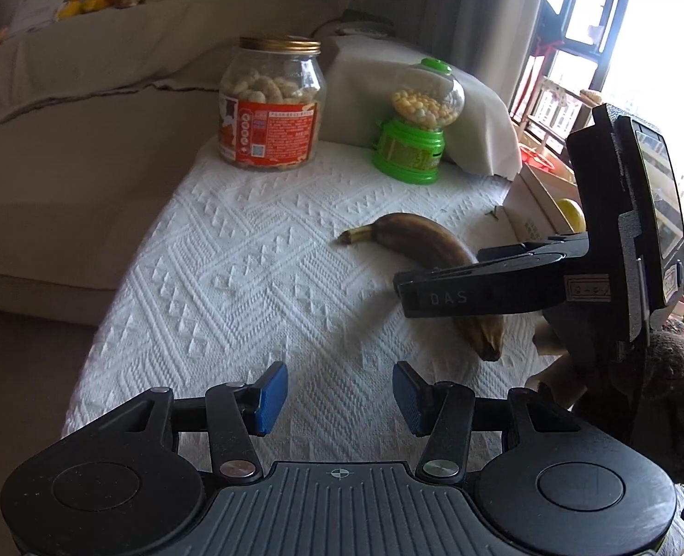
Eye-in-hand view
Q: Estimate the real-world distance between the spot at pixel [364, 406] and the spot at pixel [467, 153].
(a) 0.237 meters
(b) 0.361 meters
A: b
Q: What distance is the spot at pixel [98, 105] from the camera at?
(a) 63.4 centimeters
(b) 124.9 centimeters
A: a
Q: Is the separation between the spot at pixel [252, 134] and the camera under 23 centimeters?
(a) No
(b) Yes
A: a
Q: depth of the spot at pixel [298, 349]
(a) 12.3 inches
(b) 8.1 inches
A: b
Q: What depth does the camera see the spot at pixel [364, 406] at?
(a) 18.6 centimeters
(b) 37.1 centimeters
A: a
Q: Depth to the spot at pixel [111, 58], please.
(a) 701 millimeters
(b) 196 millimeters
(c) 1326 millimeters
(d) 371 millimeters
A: a
